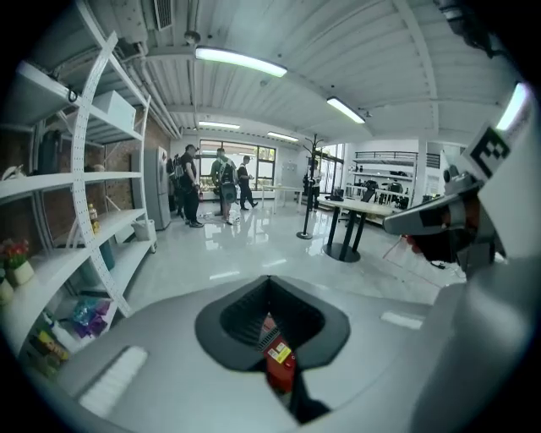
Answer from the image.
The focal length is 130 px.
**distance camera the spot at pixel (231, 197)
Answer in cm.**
269.2 centimeters

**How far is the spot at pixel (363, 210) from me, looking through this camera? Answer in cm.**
110.1 centimeters

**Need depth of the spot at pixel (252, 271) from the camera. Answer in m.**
1.290 meters

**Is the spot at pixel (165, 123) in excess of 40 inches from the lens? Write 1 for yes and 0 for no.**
1

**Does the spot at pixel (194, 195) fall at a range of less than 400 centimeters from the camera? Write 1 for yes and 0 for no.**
1

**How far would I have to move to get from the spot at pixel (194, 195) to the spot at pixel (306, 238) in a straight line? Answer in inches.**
86.9 inches

